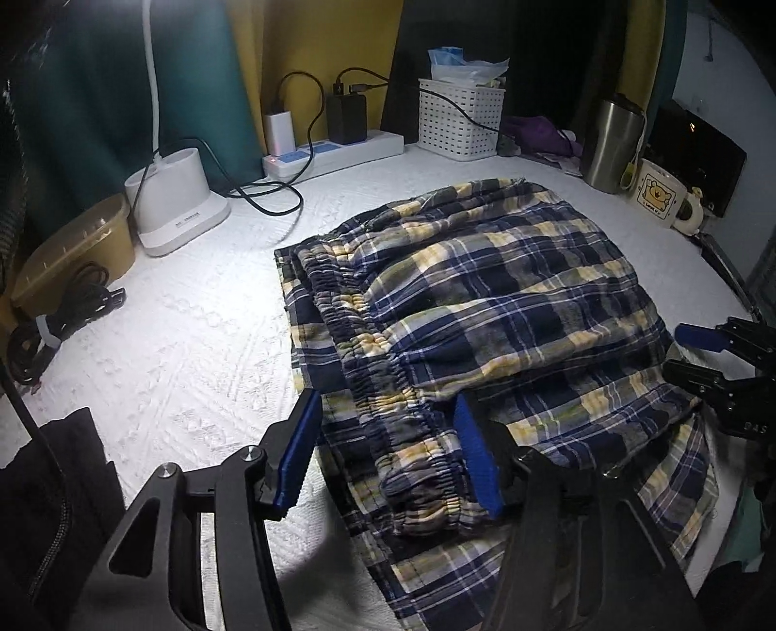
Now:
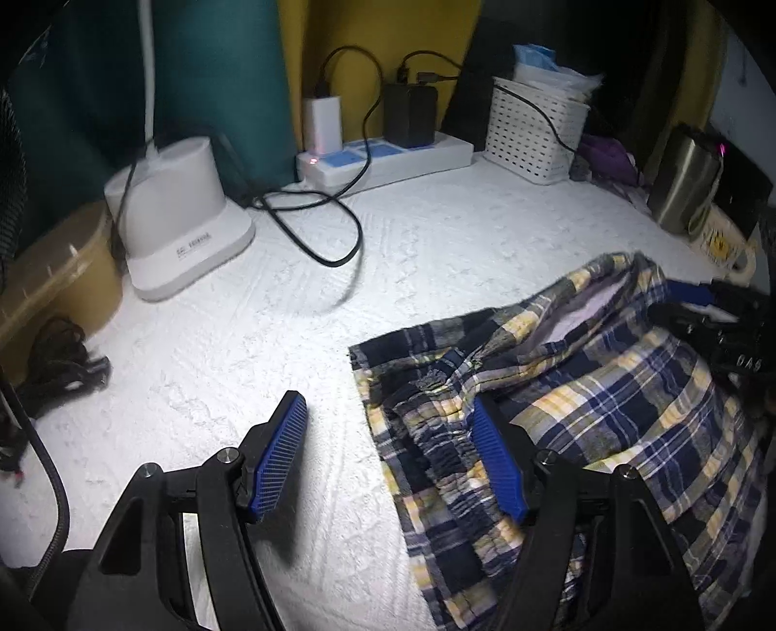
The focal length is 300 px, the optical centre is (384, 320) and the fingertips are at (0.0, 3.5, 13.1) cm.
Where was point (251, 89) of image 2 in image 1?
[223, 111]
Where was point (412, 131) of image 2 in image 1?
[346, 130]
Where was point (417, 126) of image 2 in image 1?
[351, 126]
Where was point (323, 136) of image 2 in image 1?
[279, 141]
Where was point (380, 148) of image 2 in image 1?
[325, 147]
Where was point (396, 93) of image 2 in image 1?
[334, 103]
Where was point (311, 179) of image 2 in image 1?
[272, 173]
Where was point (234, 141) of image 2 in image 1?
[213, 148]
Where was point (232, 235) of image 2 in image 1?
[213, 211]
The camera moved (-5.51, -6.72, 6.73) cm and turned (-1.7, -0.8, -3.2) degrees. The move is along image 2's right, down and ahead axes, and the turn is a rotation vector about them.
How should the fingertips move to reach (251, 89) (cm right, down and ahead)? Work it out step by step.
Match in image 1: (223, 111)
Lens distortion: too large to triangulate
Estimated depth: about 14.8 cm
Right of the camera: about -9.4 cm
Down from the camera: about -16.4 cm
Offset = (right, down, depth) - fingertips = (-9.4, -16.4, 14.8) - (0.0, 3.5, 13.1) = (-9.4, -19.9, 1.7) cm
Would closing now pinch that exact spot? no
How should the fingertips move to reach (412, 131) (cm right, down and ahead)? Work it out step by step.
Match in image 1: (346, 130)
Lens distortion: too large to triangulate
Estimated depth: about 24.8 cm
Right of the camera: about 2.8 cm
Down from the camera: about -18.4 cm
Offset = (right, down, depth) - fingertips = (2.8, -18.4, 24.8) - (0.0, 3.5, 13.1) = (2.8, -21.9, 11.7) cm
Would closing now pinch that exact spot? no
